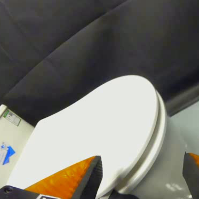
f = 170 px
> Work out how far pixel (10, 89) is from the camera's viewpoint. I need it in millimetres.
802 millimetres
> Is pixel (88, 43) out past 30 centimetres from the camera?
Yep
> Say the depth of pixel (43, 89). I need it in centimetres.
79.1 centimetres
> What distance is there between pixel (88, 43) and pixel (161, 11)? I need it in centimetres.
32.8 centimetres
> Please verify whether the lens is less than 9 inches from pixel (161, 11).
Nope
